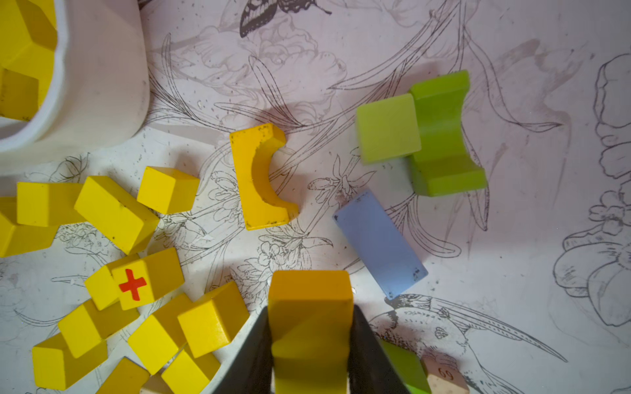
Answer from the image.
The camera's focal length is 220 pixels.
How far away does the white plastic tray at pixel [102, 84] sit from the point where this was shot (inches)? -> Depth: 5.2 inches.
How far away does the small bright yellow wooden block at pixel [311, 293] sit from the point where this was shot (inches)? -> Depth: 3.2 inches.
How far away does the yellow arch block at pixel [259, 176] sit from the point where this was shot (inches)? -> Depth: 5.8 inches.
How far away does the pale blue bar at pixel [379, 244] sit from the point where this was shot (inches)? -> Depth: 5.4 inches.
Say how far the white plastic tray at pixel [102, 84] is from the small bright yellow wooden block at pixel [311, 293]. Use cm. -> 16.3 centimetres
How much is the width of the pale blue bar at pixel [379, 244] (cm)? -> About 2.9 centimetres.
